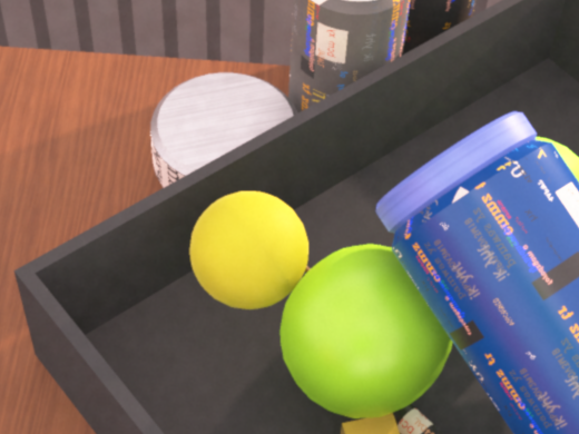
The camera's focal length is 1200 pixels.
Prompt: Out of the point at (325, 186) and the ball @ (248, 249), which one is the farther away?
Response: the point at (325, 186)

Prompt: Is the jar @ (545, 304) nearer to the camera than the point at (167, 159), or the other way round?
Response: the jar @ (545, 304)

Prompt: Which one's further back, the point at (225, 198) or the point at (497, 304)?
Response: the point at (225, 198)

Prompt: Estimate how far the jar @ (545, 304) lies from the ball @ (248, 249) in the physical scene. (Unit: cm)
Response: 14.1 cm

